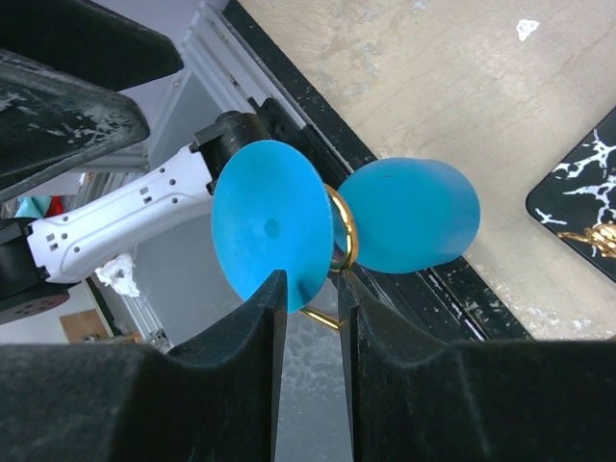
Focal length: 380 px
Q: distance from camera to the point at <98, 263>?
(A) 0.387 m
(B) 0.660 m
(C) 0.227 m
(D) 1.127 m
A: (A) 0.387 m
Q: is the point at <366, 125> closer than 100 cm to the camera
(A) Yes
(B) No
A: (A) Yes
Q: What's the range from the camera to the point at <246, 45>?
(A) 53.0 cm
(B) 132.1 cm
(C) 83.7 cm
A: (A) 53.0 cm
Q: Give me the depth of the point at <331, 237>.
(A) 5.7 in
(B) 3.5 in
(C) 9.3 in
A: (A) 5.7 in
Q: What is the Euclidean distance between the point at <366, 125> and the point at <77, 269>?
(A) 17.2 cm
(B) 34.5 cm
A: (B) 34.5 cm
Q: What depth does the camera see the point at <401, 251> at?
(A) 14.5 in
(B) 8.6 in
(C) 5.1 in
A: (B) 8.6 in
